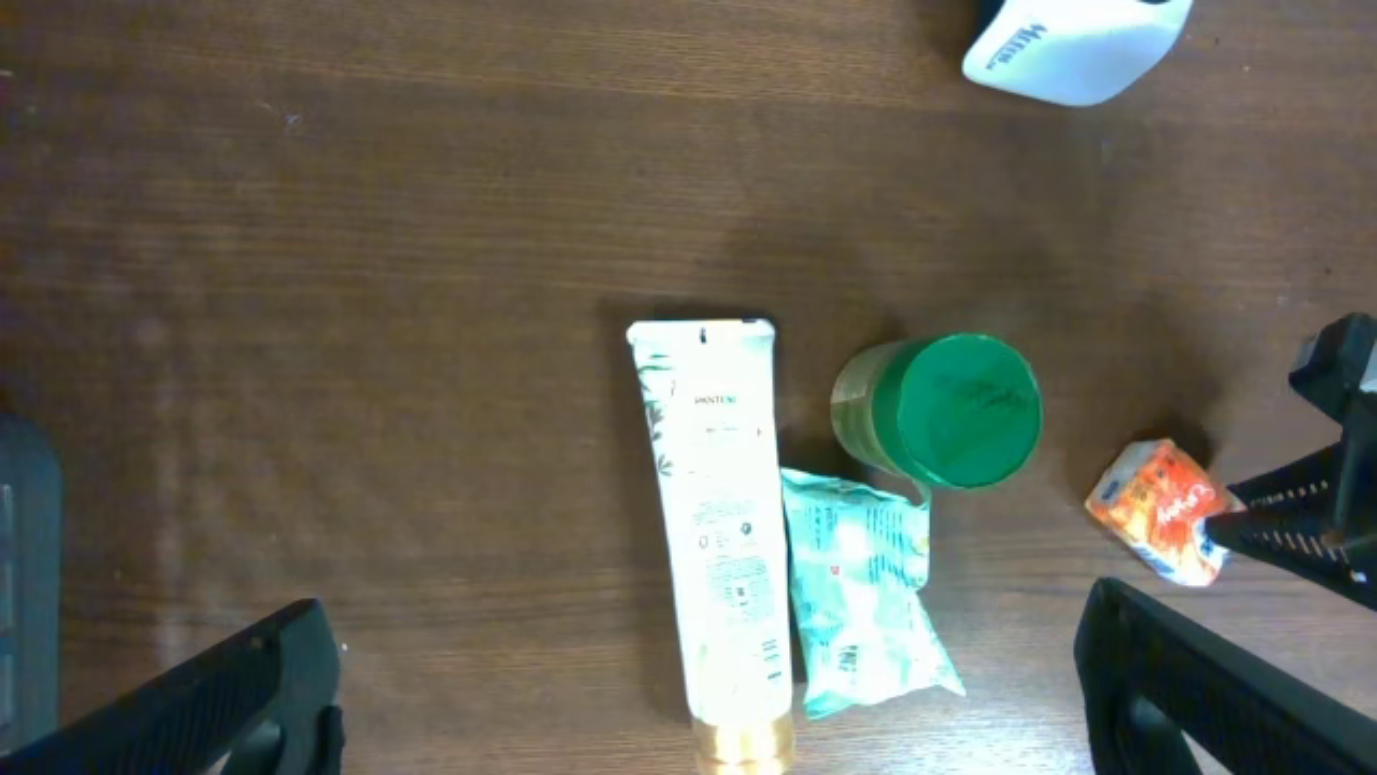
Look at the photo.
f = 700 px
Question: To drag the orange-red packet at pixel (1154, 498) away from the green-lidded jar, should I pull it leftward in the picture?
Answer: no

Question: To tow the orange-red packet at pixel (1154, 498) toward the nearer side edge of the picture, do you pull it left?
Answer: no

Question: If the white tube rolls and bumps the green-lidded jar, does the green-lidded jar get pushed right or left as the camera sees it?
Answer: right

